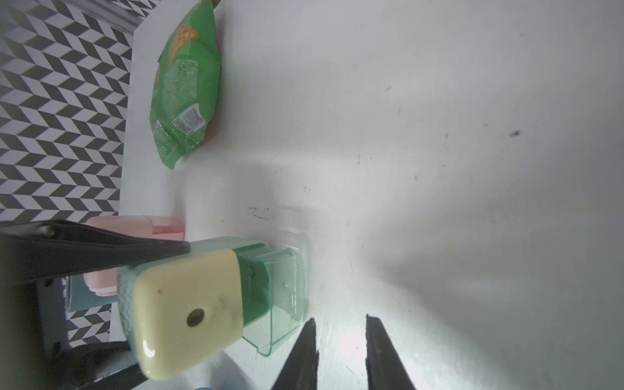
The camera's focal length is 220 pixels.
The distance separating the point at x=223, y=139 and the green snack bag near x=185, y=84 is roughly 5.5 centimetres.
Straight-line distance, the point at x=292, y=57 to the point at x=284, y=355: 21.5 centimetres.
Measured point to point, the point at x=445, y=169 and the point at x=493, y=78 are 4.1 centimetres apart.
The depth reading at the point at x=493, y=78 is 9.7 centimetres.
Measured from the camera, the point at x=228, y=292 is 13.3 centimetres away.
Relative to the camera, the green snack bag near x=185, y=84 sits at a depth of 20.5 centimetres.
